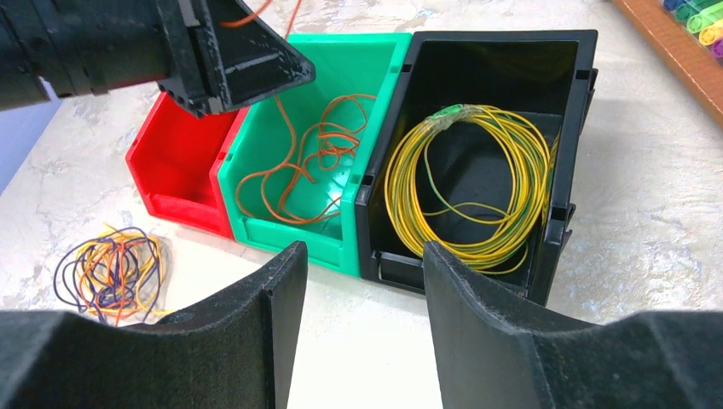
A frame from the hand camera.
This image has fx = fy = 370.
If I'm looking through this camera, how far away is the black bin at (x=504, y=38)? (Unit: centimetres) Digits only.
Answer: 25
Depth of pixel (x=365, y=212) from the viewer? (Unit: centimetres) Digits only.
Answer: 24
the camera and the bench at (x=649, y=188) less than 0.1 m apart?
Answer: No
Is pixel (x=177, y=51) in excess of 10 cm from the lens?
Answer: Yes
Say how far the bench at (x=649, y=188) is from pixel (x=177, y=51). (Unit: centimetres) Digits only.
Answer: 31
